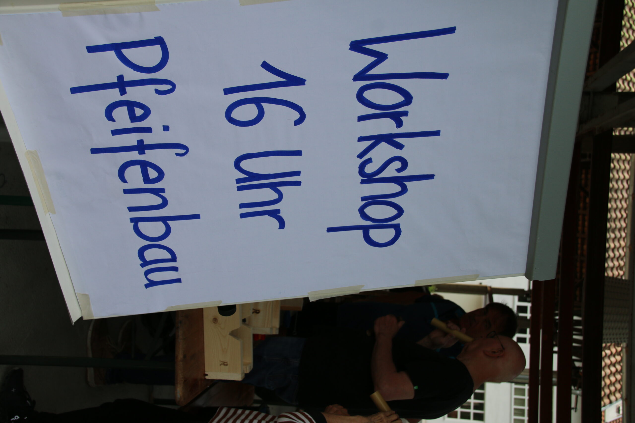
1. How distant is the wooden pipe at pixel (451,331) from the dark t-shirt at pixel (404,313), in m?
Roughly 0.28 metres
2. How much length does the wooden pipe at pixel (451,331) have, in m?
Roughly 0.18 metres
